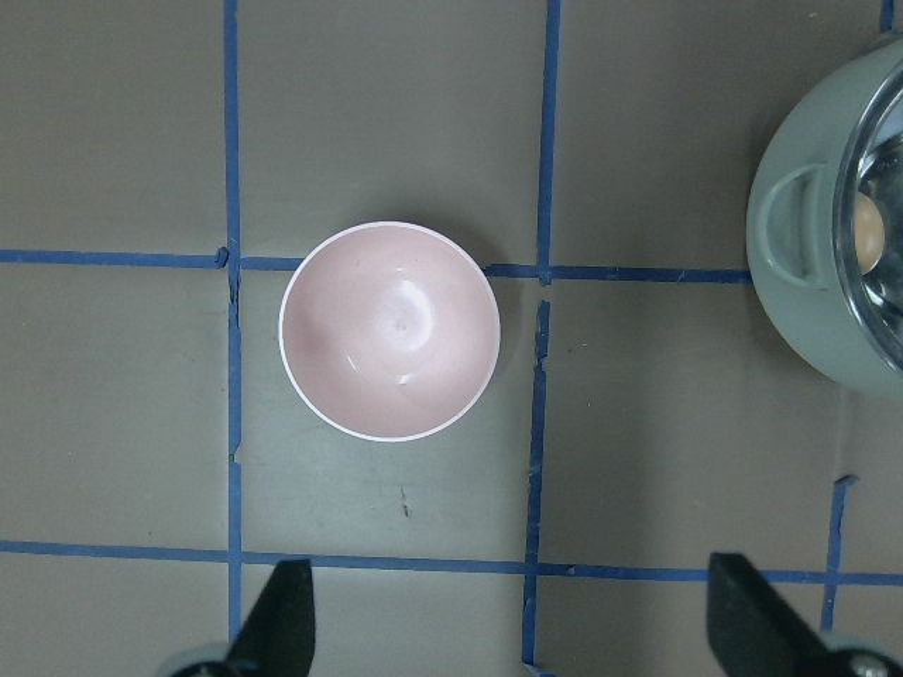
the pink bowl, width About 0.150 m.
